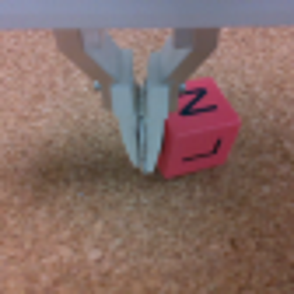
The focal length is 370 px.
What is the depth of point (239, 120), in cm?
16.8
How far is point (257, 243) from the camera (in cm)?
17.3
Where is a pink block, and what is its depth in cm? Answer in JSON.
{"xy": [204, 131], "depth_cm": 16.5}
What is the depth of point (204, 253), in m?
0.170
